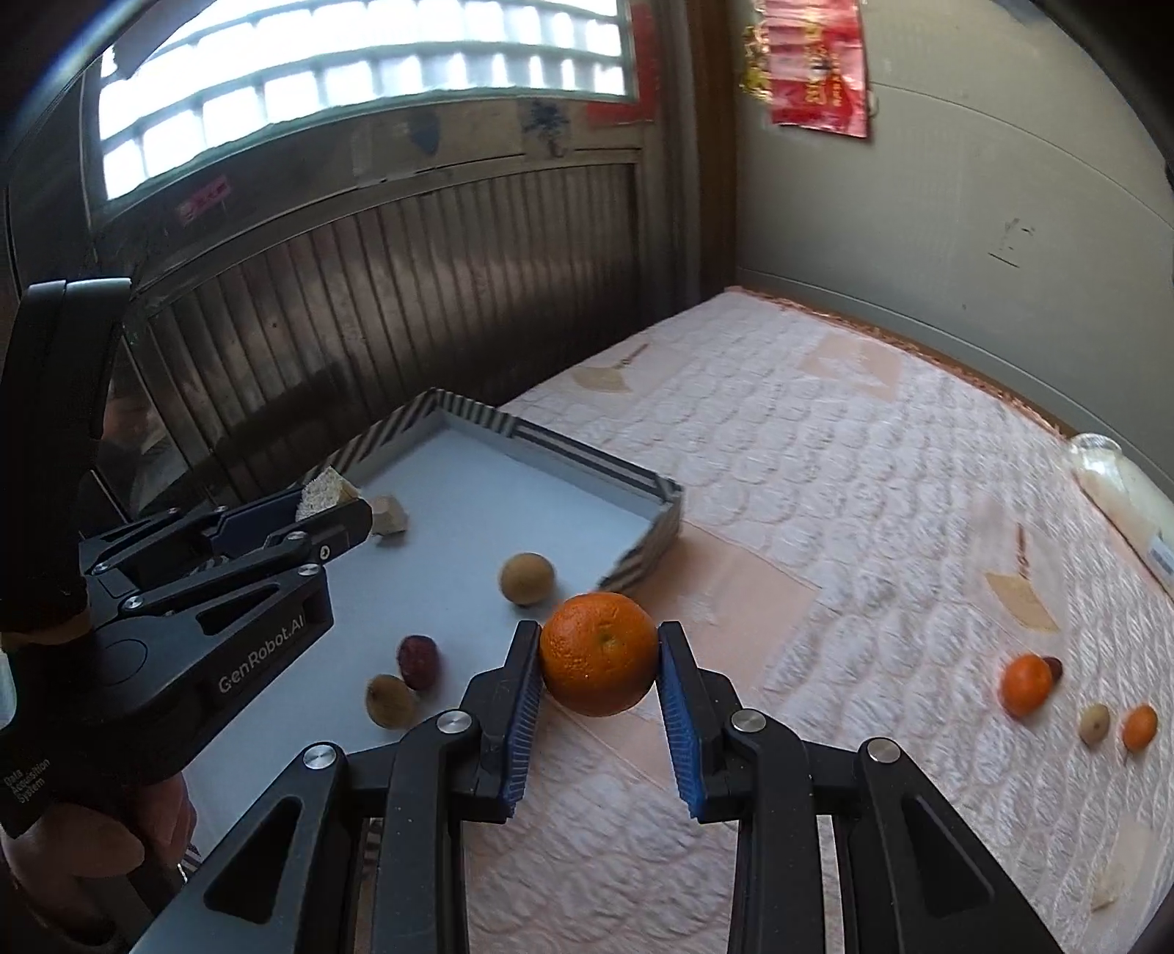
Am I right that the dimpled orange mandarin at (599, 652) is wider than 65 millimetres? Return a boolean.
false
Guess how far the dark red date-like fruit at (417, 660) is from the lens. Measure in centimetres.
Close to 19.4 centimetres.
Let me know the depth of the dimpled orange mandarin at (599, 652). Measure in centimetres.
It's about 10.2 centimetres away.
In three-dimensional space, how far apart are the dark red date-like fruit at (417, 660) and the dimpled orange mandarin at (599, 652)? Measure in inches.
Approximately 5.1 inches.
